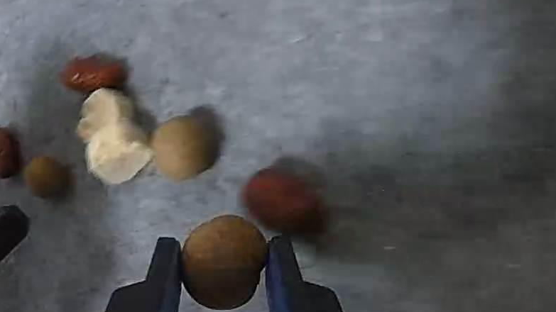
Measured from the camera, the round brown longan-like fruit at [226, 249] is 10.5 centimetres away.
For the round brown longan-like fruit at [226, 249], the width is 2.1 centimetres.
